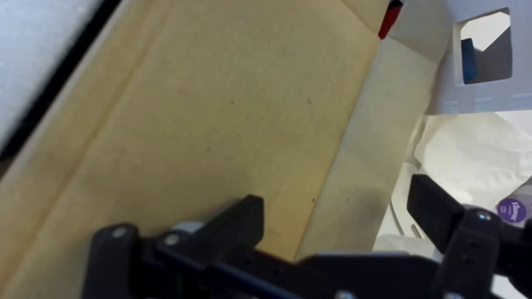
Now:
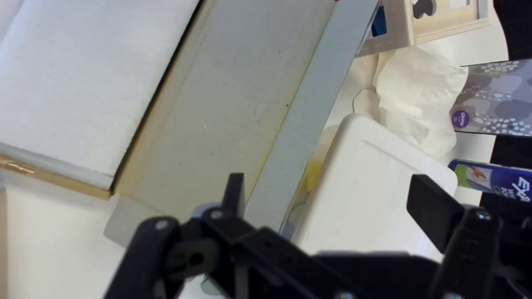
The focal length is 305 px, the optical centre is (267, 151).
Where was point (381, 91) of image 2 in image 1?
[428, 165]
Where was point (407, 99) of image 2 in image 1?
[458, 181]
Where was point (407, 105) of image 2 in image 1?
[457, 189]
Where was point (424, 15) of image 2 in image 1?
out of view
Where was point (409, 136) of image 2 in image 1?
hidden
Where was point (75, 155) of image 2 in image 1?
out of view
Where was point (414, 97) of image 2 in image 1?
[467, 179]
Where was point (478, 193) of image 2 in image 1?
out of view
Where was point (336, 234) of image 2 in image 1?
out of view
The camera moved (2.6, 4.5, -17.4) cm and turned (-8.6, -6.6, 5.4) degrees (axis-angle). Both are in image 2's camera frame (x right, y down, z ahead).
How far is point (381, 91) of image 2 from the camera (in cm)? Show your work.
Match in image 1: (428, 165)
Lens distortion: small
Corrected for the turn = (428, 165) rotated by (8.6, 6.6, -5.4) degrees = (476, 100)
Shift in x = 476 - 381 = 95 px
Pixels from centre = 476 - 267 = 209 px
Depth = (focal length · move right - pixels from centre · move ahead) / shift = (305 · 2.6 - 209 · (-17.4)) / 95 = (793 - (-3636.6)) / 95 = 4429.6 / 95 = 46.6 cm
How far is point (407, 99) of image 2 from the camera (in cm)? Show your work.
Match in image 1: (458, 181)
Lens distortion: small
Corrected for the turn = (458, 181) rotated by (8.6, 6.6, -5.4) degrees = (511, 114)
Shift in x = 511 - 407 = 104 px
Pixels from centre = 511 - 267 = 244 px
Depth = (focal length · move right - pixels from centre · move ahead) / shift = (305 · 2.6 - 244 · (-17.4)) / 104 = (793 - (-4245.6)) / 104 = 5038.6 / 104 = 48.4 cm
